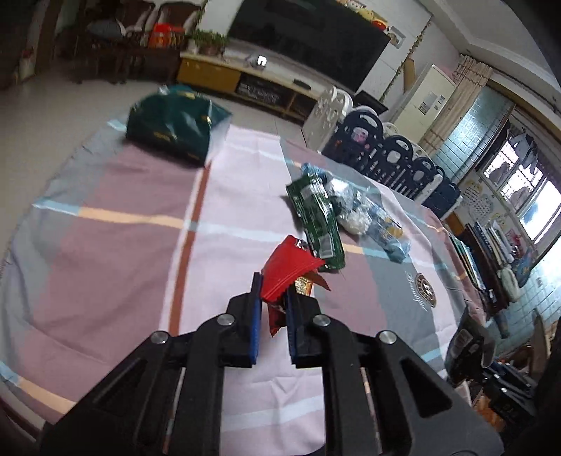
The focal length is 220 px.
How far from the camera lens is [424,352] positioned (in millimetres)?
226

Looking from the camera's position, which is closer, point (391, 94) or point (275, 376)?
point (275, 376)

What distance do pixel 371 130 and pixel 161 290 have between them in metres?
1.59

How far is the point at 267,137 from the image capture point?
450 mm

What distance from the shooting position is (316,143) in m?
1.60

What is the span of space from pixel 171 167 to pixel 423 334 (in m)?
0.46

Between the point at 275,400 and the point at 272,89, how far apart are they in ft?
7.49

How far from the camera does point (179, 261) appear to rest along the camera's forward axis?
18.9 cm

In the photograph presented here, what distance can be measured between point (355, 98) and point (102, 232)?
277.5 centimetres

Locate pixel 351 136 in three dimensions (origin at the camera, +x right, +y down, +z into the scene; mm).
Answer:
(571, -635, 1372)

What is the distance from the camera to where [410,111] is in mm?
1941

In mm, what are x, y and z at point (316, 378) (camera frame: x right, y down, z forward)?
(42, 144, 163)

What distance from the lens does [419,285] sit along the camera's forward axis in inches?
12.96

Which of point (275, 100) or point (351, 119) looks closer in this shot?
point (351, 119)

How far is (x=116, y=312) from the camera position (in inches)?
5.15

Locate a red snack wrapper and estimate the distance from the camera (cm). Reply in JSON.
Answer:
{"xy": [289, 268], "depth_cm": 11.0}

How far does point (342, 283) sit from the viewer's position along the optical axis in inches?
10.19

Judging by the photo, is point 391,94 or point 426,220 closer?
point 426,220
